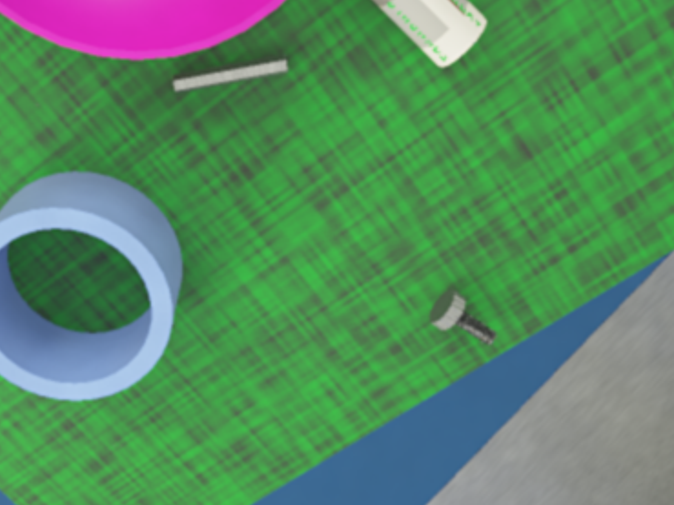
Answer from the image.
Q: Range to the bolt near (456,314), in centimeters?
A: 43.5 centimeters.
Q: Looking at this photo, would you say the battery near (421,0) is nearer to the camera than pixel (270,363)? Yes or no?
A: Yes.
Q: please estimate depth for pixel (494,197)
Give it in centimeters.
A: 43.3 centimeters.
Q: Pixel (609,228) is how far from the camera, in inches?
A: 17.4 inches.
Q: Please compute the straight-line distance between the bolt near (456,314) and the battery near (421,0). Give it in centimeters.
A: 14.7 centimeters.
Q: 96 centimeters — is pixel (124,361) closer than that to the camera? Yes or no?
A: Yes.
